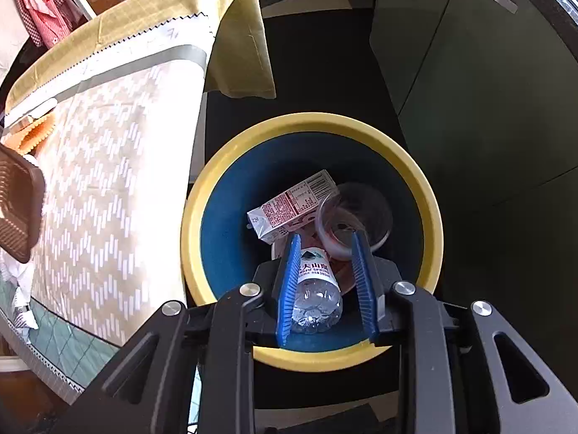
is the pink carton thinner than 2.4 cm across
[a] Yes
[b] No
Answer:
b
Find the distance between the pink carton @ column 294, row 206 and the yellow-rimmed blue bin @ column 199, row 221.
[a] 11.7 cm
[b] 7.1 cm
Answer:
a
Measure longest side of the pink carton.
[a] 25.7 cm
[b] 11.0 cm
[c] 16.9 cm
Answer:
b
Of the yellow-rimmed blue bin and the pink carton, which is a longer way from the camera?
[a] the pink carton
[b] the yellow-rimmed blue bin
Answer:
a
